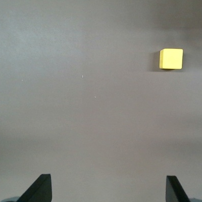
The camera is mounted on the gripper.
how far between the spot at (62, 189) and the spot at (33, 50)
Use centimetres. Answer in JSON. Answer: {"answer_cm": 43.3}
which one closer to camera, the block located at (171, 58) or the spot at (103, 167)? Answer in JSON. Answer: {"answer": "block located at (171, 58)"}
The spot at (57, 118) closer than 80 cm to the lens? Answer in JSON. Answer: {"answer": true}
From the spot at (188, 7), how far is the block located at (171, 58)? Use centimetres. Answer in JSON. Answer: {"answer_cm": 15.3}
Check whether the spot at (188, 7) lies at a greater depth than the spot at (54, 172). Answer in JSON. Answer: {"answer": false}
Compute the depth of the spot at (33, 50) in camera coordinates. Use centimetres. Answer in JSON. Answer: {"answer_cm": 57.2}
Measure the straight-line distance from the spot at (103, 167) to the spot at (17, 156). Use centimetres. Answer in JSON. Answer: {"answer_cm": 26.6}
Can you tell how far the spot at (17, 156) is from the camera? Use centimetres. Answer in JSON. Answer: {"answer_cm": 62.8}
